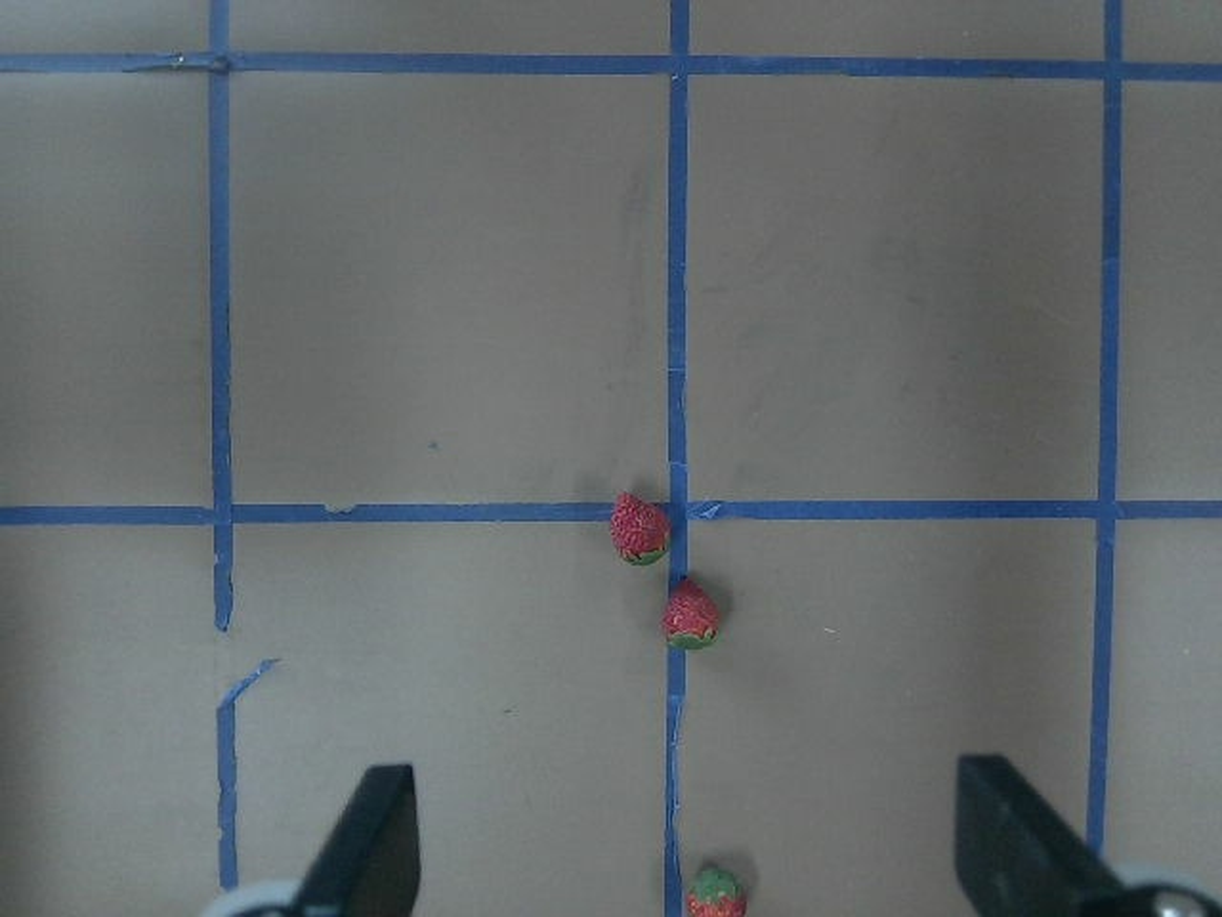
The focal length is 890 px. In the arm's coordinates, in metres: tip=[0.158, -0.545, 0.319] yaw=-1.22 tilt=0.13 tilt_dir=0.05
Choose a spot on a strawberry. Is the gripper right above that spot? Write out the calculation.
Strawberry: at (638, 524)
Going straight down, the gripper lands at: (622, 578)
Gap right in the picture: about 0.008 m
Gap up in the picture: about 0.030 m
Picture right, in the arm's axes = (cos(yaw), sin(yaw)) = (cos(-1.22), sin(-1.22)) = (0.344, -0.939)
Picture up, in the arm's axes = (-sin(yaw), cos(yaw)) = (0.939, 0.344)
Move = gap right * picture right + gap up * picture up = 0.008 * (0.344, -0.939) + 0.030 * (0.939, 0.344) = (0.031, 0.003) m
Target = tip + move = (0.158, -0.545) + (0.031, 0.003) = (0.189, -0.542) m
Distance to move = sqrt(0.031^2 + 0.003^2) = 0.031 m
Lined up (within 0.02 m)? 0.031 >= 0.02, so no
